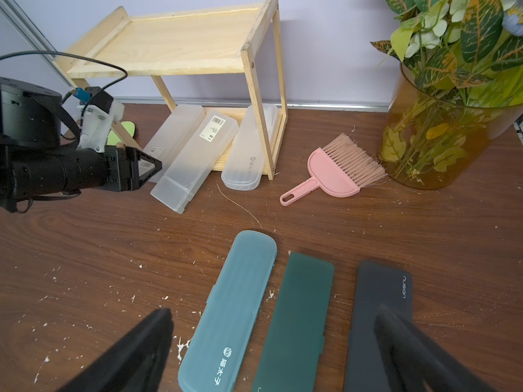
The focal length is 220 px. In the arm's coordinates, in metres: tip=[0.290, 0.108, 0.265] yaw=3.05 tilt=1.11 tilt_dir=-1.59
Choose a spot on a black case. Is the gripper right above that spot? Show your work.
Black case: at (382, 283)
Where the gripper would land: (294, 357)
Offset right in the image ≈ 0.127 m
Offset up in the image ≈ 0.079 m
Image right, in the arm's axes = (cos(yaw), sin(yaw)) = (cos(3.05), sin(3.05)) = (-0.996, 0.091)
Image up, in the arm's axes = (-sin(yaw), cos(yaw)) = (-0.091, -0.996)
Move = offset right × image right + offset up × image up = 0.127 × (-0.996, 0.091) + 0.079 × (-0.091, -0.996) = (-0.134, -0.067) m
Target = tip + move = (0.290, 0.108) + (-0.134, -0.067) = (0.156, 0.041) m
Length of the move = √((-0.134)² + (-0.067)²) = 0.150 m
Lined up (within 0.02 m)? 0.150 ≥ 0.02, so no
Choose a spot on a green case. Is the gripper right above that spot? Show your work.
Green case: at (295, 339)
Where the gripper would land: (294, 357)
Offset right in the image ≈ 0.003 m
Offset up in the image ≈ 0.018 m
Image right, in the arm's axes = (cos(yaw), sin(yaw)) = (cos(3.05), sin(3.05)) = (-0.996, 0.091)
Image up, in the arm's axes = (-sin(yaw), cos(yaw)) = (-0.091, -0.996)
Move = offset right × image right + offset up × image up = 0.003 × (-0.996, 0.091) + 0.018 × (-0.091, -0.996) = (-0.005, -0.018) m
Target = tip + move = (0.290, 0.108) + (-0.005, -0.018) = (0.285, 0.090) m
Length of the move = √((-0.005)² + (-0.018)²) = 0.019 m
Lined up (within 0.02 m)? 0.019 < 0.02, so yes
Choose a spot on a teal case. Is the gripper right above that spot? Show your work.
Teal case: at (214, 354)
Where the gripper would land: (294, 357)
Offset right in the image ≈ -0.107 m
Offset up in the image ≈ 0.003 m
Image right, in the arm's axes = (cos(yaw), sin(yaw)) = (cos(3.05), sin(3.05)) = (-0.996, 0.091)
Image up, in the arm's axes = (-sin(yaw), cos(yaw)) = (-0.091, -0.996)
Move = offset right × image right + offset up × image up = -0.107 × (-0.996, 0.091) + 0.003 × (-0.091, -0.996) = (0.106, -0.013) m
Target = tip + move = (0.290, 0.108) + (0.106, -0.013) = (0.396, 0.095) m
Length of the move = √(0.106² + (-0.013)²) = 0.107 m
Lined up (within 0.02 m)? 0.107 ≥ 0.02, so no
